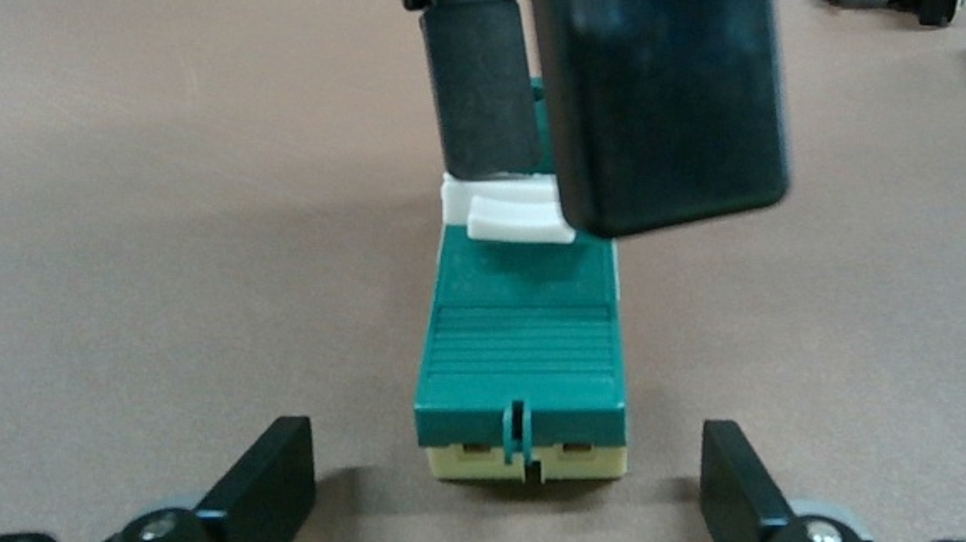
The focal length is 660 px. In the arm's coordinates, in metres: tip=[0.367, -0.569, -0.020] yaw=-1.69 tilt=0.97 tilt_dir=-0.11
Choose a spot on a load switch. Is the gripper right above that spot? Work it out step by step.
Load switch: pixel (522, 337)
Spot straight below the gripper: (506, 457)
Offset right in the image ≈ 0.006 m
Offset up in the image ≈ 0.007 m
Image right, in the arm's axes = (cos(yaw), sin(yaw)) = (cos(-1.69), sin(-1.69)) = (-0.119, -0.993)
Image up, in the arm's axes = (-sin(yaw), cos(yaw)) = (0.993, -0.119)
Move = offset right * image right + offset up * image up = 0.006 * (-0.119, -0.993) + 0.007 * (0.993, -0.119) = (0.006, -0.007) m
New position = tip + move = (0.367, -0.569) + (0.006, -0.007) = (0.373, -0.576) m
Length of the move = sqrt(0.006^2 + (-0.007)^2) = 0.009 m
Lined up (within 0.02 m)? 0.009 < 0.02, so yes
